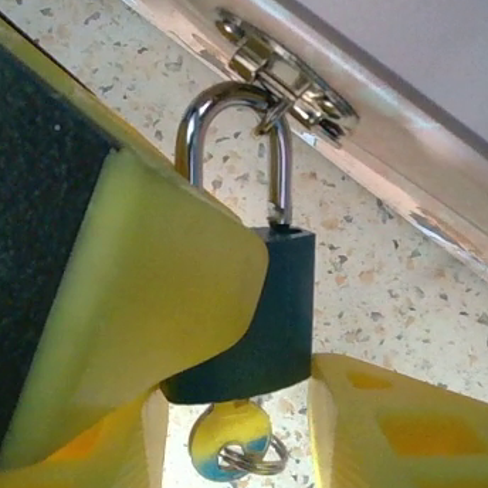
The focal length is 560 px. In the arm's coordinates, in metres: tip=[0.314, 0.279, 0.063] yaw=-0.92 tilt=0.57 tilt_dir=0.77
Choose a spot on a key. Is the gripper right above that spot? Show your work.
Key: pixel (230, 441)
Where the gripper would land: (237, 380)
Error right in the image ≈ -0.001 m
Error up in the image ≈ -0.010 m
Image right, in the arm's axes = (cos(yaw), sin(yaw)) = (cos(-0.92), sin(-0.92)) = (0.606, -0.796)
Image up, in the arm's axes = (-sin(yaw), cos(yaw)) = (0.796, 0.606)
Move = error right × image right + error up × image up = -0.001 × (0.606, -0.796) + (-0.010) × (0.796, 0.606) = (-0.009, -0.005) m
New position = tip + move = (0.314, 0.279) + (-0.009, -0.005) = (0.305, 0.274) m
Distance to move = √((-0.009)² + (-0.005)²) = 0.010 m
Lined up (within 0.02 m)? 0.010 < 0.02, so yes
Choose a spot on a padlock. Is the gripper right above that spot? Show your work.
Padlock: pixel (263, 311)
Where the gripper would land: (237, 380)
Error right in the image ≈ 0.004 m
Error up in the image ≈ 0.012 m
Image right, in the arm's axes = (cos(yaw), sin(yaw)) = (cos(-0.92), sin(-0.92)) = (0.606, -0.796)
Image up, in the arm's axes = (-sin(yaw), cos(yaw)) = (0.796, 0.606)
Move = error right × image right + error up × image up = 0.004 × (0.606, -0.796) + 0.012 × (0.796, 0.606) = (0.012, 0.004) m
New position = tip + move = (0.314, 0.279) + (0.012, 0.004) = (0.326, 0.283) m
Distance to move = √(0.012² + 0.004²) = 0.013 m
Lined up (within 0.02 m)? 0.013 < 0.02, so yes
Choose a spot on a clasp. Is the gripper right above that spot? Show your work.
Clasp: pixel (277, 91)
Where the gripper would land: (237, 380)
Error right in the image ≈ 0.007 m
Error up in the image ≈ 0.047 m
Image right, in the arm's axes = (cos(yaw), sin(yaw)) = (cos(-0.92), sin(-0.92)) = (0.606, -0.796)
Image up, in the arm's axes = (-sin(yaw), cos(yaw)) = (0.796, 0.606)
Move = error right × image right + error up × image up = 0.007 × (0.606, -0.796) + 0.047 × (0.796, 0.606) = (0.042, 0.023) m
New position = tip + move = (0.314, 0.279) + (0.042, 0.023) = (0.356, 0.302) m
Distance to move = √(0.042² + 0.023²) = 0.048 m
Lined up (within 0.02 m)? 0.048 ≥ 0.02, so no
